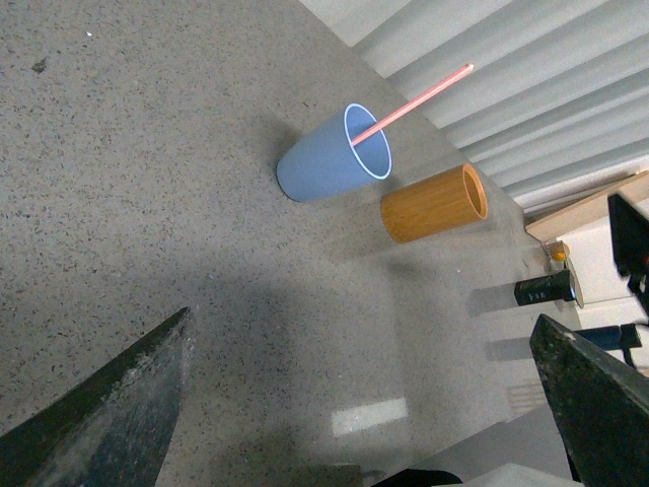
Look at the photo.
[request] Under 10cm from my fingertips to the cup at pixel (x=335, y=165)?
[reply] Nope
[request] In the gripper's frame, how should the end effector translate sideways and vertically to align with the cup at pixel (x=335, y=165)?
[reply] Right: 0.8cm / down: 5.0cm
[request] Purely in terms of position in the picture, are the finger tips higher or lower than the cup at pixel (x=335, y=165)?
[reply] Lower
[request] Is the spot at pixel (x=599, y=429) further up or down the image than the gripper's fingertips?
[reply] Down
